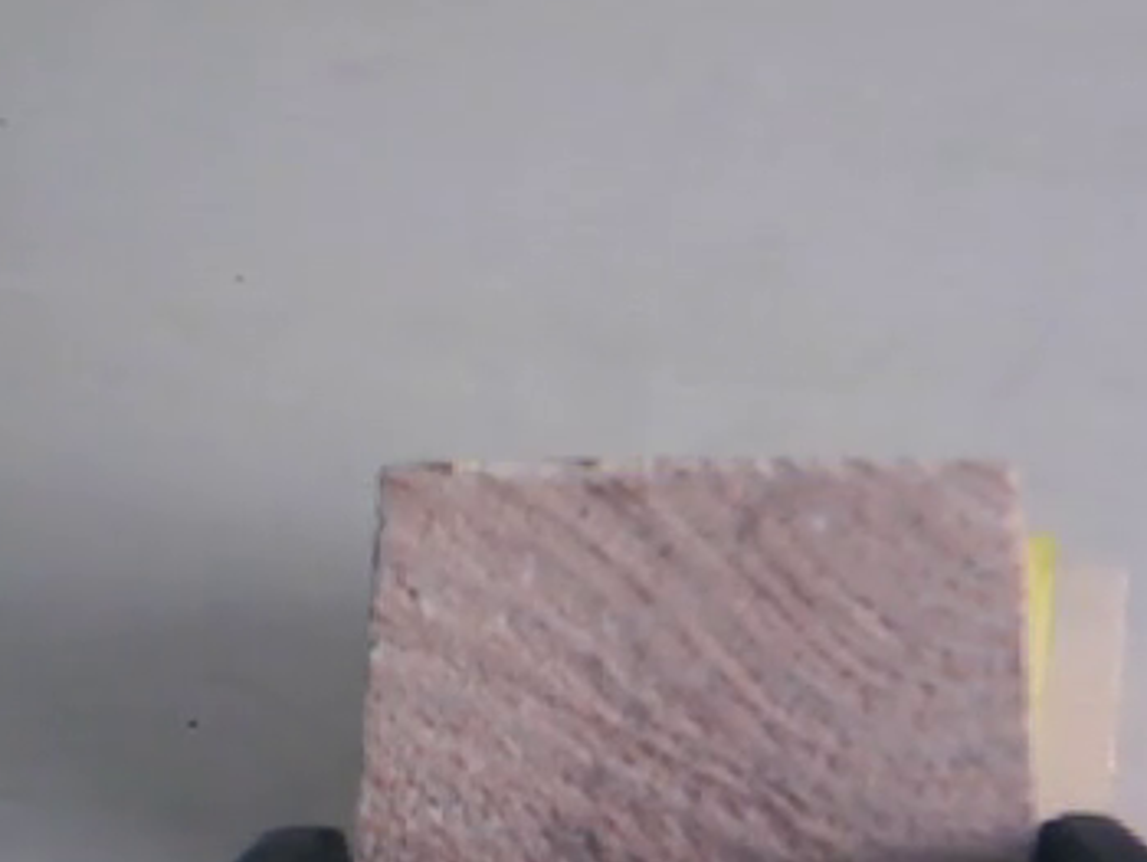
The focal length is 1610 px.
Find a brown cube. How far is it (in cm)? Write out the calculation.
Pixel: (693, 827)
Endpoints: (361, 800), (1026, 807)
Span in pixels = √((1026 - 361)² + (807 - 800)²) = 665 px
Actual span ≈ 4.5 cm
Depth = focal length · actual span / span in pixels = 1610 · 4.5 / 665 = 10.9 cm
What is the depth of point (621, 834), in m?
0.110
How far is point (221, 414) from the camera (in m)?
0.351
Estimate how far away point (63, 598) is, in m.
0.349
